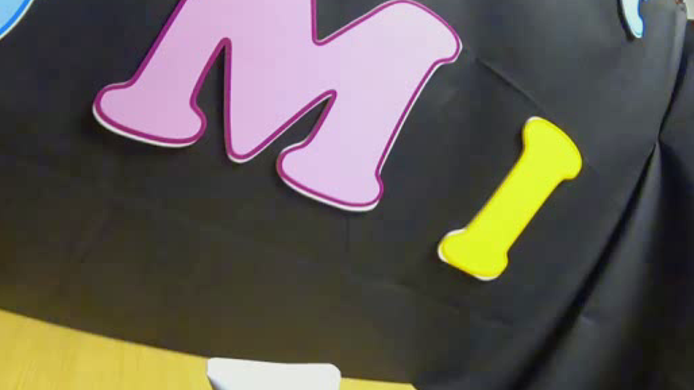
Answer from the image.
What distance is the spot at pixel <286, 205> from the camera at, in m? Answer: I'd say 0.517 metres.
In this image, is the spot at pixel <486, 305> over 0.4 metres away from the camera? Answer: Yes.
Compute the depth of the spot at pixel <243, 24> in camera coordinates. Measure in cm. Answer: Looks like 42.0 centimetres.
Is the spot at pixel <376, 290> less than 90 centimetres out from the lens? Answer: Yes.
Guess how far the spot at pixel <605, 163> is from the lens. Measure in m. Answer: Maybe 0.703 metres.
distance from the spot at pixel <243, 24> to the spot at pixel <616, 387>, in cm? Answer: Straight line: 96.8 centimetres.
